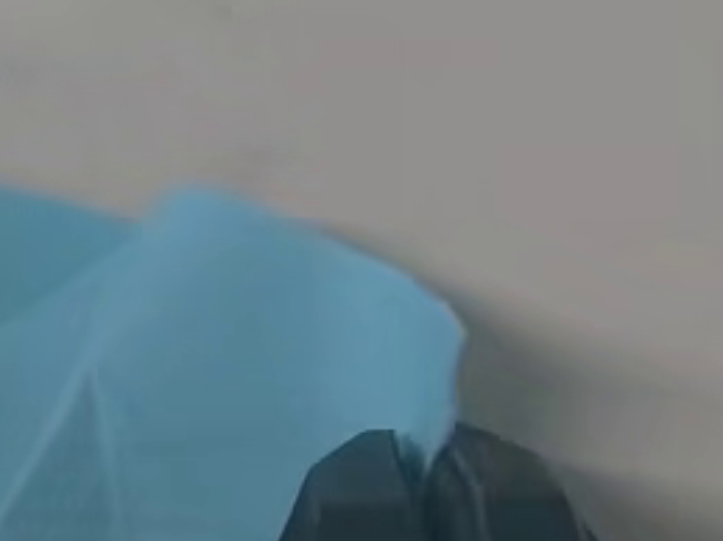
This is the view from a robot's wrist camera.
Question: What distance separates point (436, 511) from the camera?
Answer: 79 millimetres.

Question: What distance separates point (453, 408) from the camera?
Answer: 102 millimetres.

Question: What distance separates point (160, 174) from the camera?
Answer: 144 millimetres.

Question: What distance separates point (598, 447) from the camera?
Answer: 100 millimetres.

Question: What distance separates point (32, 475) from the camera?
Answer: 115 millimetres.

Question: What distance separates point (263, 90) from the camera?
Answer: 143 millimetres.

